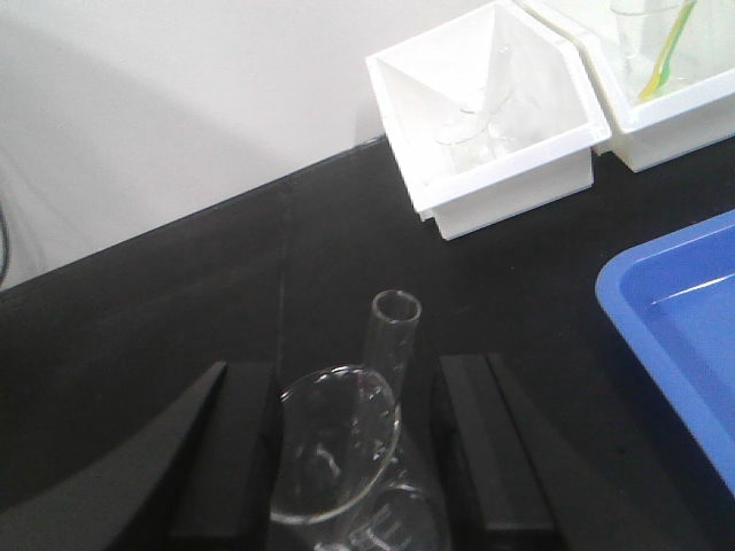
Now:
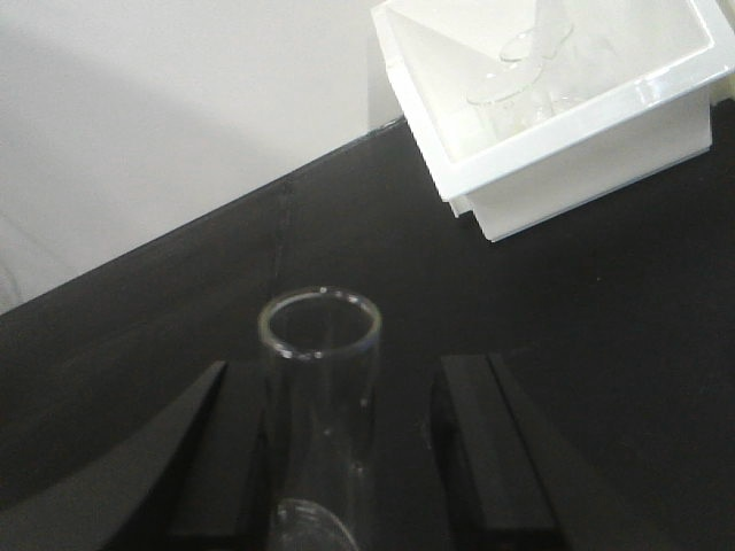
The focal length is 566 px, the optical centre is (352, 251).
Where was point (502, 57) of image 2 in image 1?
[461, 109]
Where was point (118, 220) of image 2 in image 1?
[139, 205]
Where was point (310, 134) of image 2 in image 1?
[306, 145]
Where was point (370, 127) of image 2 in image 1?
[355, 143]
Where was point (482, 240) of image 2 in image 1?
[440, 239]
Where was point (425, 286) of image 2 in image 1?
[399, 269]
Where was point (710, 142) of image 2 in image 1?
[592, 181]
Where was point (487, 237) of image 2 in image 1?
[443, 236]
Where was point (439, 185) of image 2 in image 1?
[413, 199]
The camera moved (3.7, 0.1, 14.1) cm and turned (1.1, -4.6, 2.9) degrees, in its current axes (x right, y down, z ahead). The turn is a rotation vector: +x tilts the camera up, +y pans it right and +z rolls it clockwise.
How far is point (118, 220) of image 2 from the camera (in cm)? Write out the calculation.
Same point in image 1: (139, 205)
Lens distortion: small
Corrected for the turn = (139, 205) rotated by (-1.1, 4.6, -2.9) degrees = (188, 226)
Disparity in x = 188 - 118 = 70 px
Pixels from centre = 188 - 352 = -164 px
Depth = (focal length * move right - pixels from centre * move ahead) / disparity = (566 * 3.7 - (-164) * 14.1) / 70 = (2094.2 - (-2312.4)) / 70 = 4406.6 / 70 = 63.0 cm
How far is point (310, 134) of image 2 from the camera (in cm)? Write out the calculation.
Same point in image 1: (306, 145)
Lens distortion: small
Corrected for the turn = (306, 145) rotated by (-1.1, 4.6, -2.9) degrees = (347, 158)
Disparity in x = 347 - 310 = 37 px
Pixels from centre = 347 - 352 = -5 px
Depth = (focal length * move right - pixels from centre * move ahead) / disparity = (566 * 3.7 - (-5) * 14.1) / 37 = (2094.2 - (-70.5)) / 37 = 2164.7 / 37 = 58.5 cm
